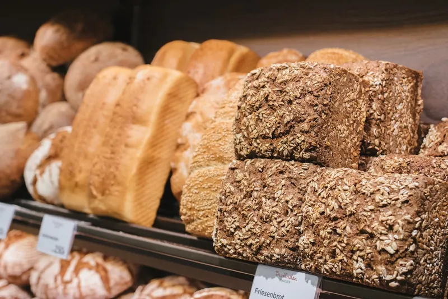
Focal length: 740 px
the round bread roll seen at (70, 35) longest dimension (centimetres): 17
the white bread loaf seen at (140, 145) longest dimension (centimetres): 26
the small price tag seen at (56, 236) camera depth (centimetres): 124
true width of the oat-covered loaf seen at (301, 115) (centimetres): 12
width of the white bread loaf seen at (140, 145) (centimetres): 12
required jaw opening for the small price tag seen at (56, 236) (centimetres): 6
